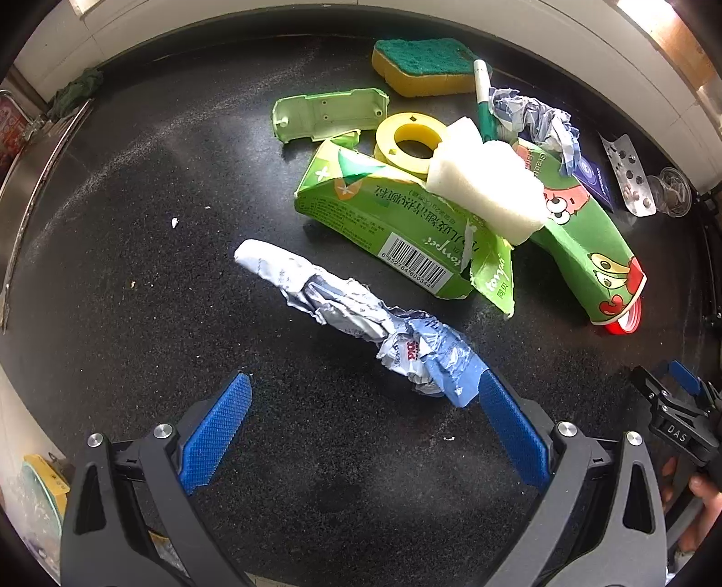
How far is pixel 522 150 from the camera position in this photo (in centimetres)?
24.5

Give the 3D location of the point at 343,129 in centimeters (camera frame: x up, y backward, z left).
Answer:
(21.7, -32.5, 2.4)

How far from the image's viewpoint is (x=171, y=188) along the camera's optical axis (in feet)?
1.00

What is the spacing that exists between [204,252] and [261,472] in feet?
0.85

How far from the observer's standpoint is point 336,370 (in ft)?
0.90

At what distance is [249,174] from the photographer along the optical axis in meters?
0.31

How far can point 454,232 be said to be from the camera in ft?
0.77

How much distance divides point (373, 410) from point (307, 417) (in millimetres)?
68

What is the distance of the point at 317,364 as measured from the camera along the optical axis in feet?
0.90

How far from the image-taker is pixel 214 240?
294mm

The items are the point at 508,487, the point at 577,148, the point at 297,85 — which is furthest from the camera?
the point at 297,85

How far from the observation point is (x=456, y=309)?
0.955 feet

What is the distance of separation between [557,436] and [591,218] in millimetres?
296

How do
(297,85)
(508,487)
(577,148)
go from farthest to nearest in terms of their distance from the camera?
(297,85) → (508,487) → (577,148)

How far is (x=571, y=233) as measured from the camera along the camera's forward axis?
249 millimetres

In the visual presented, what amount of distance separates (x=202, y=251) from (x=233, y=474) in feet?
0.86

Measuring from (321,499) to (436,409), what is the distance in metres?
0.16

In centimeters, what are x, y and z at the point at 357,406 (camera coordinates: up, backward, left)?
(-11.4, -26.7, 0.3)

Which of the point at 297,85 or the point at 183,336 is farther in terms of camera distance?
the point at 297,85

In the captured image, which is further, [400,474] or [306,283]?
[400,474]

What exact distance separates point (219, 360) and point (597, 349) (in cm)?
49.0

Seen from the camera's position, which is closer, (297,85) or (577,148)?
(577,148)

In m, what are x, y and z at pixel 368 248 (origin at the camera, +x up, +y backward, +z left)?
(0.046, -0.288, -0.008)
